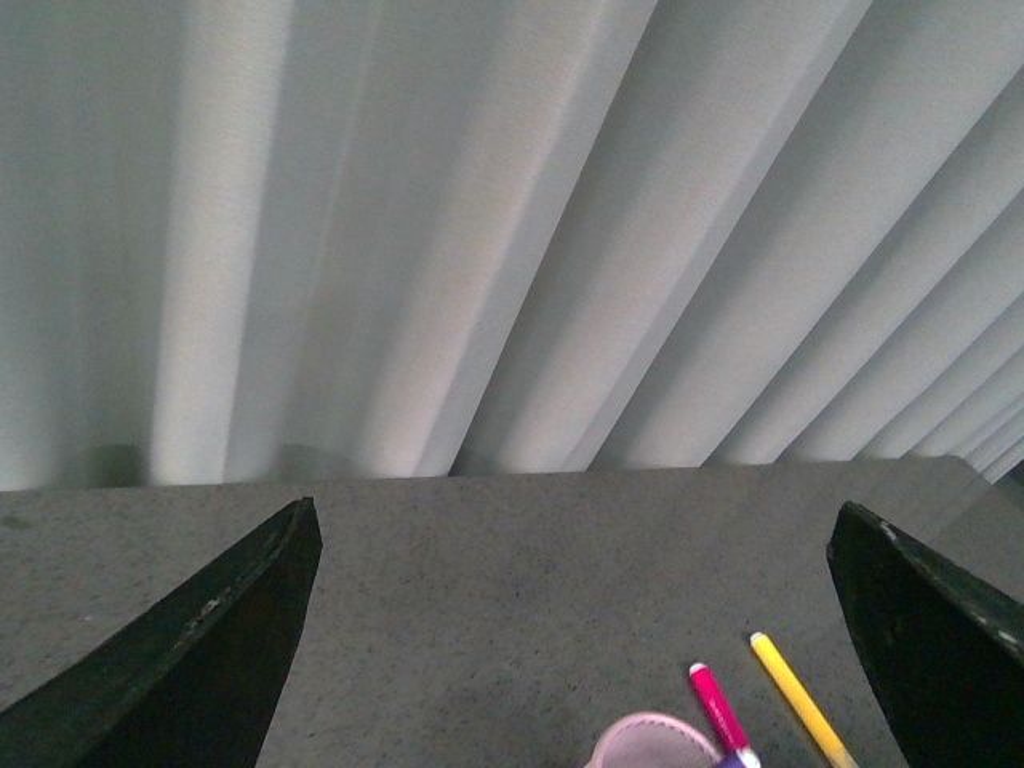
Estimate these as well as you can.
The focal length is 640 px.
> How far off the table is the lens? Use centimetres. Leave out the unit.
39.3
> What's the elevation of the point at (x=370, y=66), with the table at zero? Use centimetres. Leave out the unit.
31.9
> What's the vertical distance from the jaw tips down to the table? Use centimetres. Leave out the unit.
32.6
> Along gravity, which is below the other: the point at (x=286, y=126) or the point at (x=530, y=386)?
point at (x=530, y=386)
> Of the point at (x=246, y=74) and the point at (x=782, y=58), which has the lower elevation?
point at (x=246, y=74)
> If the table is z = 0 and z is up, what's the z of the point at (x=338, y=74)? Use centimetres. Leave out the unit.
31.3
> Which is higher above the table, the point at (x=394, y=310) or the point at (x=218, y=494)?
point at (x=394, y=310)
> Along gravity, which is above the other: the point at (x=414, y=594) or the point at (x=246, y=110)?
point at (x=246, y=110)
